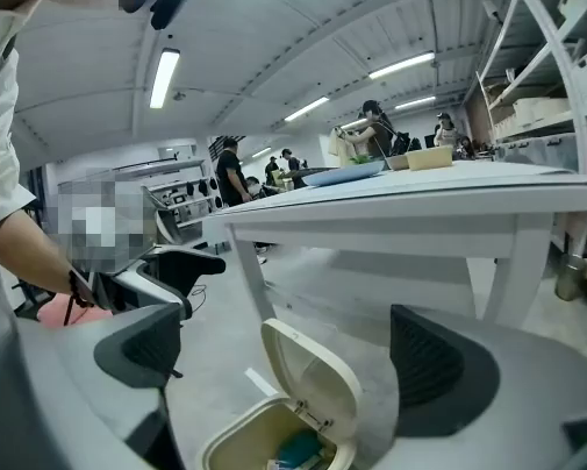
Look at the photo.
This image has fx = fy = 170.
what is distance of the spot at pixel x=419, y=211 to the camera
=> 0.14 m.
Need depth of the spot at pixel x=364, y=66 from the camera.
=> 2.58 m.
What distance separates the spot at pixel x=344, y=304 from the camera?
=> 0.32 m.
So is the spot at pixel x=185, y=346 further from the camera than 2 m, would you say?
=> No.
